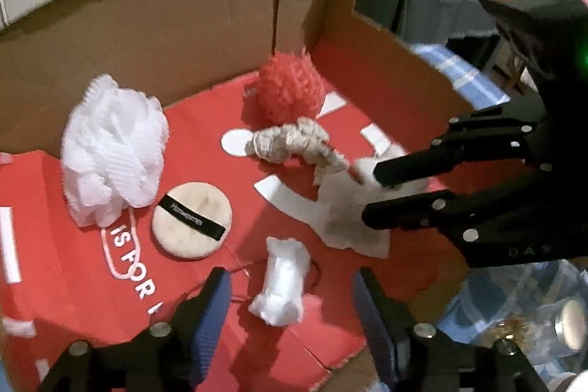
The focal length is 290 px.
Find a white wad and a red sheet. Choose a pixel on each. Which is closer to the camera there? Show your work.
White wad: pixel (281, 289), depth ≈ 15.5 cm
Red sheet: pixel (65, 298), depth ≈ 13.5 cm
Comparison: 13.5 < 15.5
Answer: red sheet
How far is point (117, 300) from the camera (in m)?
0.16
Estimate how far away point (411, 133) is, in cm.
25.9
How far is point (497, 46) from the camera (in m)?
1.20
